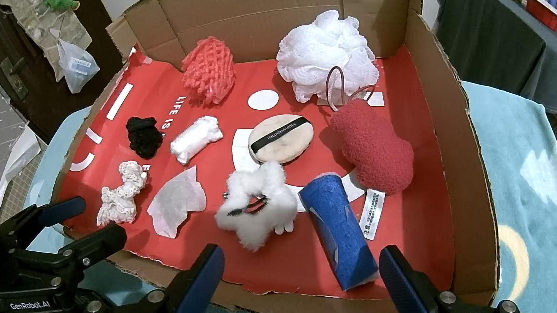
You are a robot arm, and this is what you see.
Width across the blue roll, please. No need to be exact.
=> Probably around 3 cm.
which is deeper the box located at (x=247, y=0) or the blue roll
=> My answer is the box.
